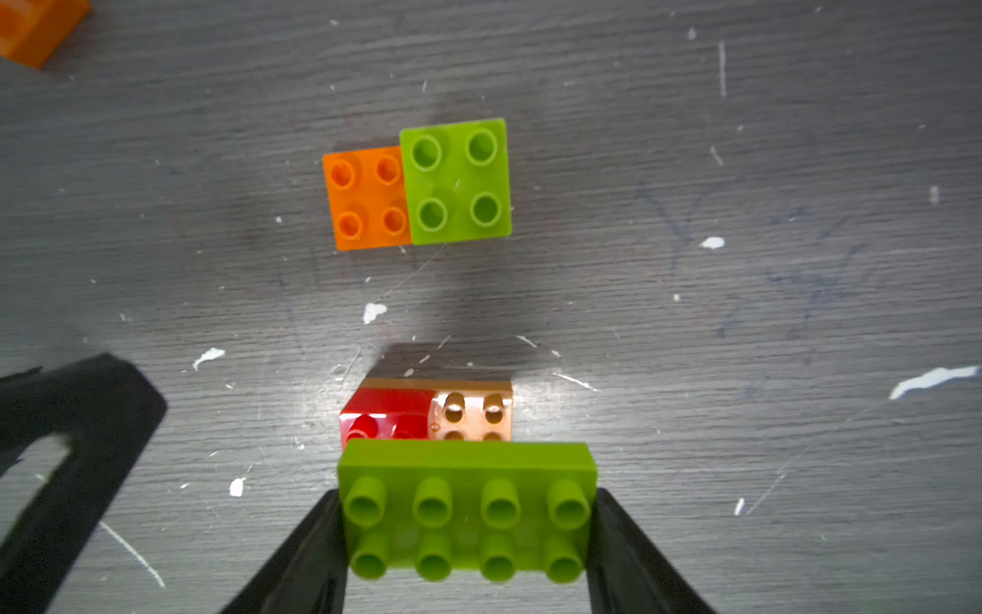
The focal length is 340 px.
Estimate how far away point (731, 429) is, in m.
0.146
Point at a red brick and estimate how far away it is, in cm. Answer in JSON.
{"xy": [384, 414], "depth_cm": 12.1}
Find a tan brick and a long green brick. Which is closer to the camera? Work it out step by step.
Tan brick: pixel (473, 409), depth: about 13.4 cm
Long green brick: pixel (468, 495), depth: about 8.1 cm
Depths: 8.1 < 13.4
Closer to the camera: long green brick
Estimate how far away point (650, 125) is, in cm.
12.2
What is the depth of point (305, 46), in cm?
12.1
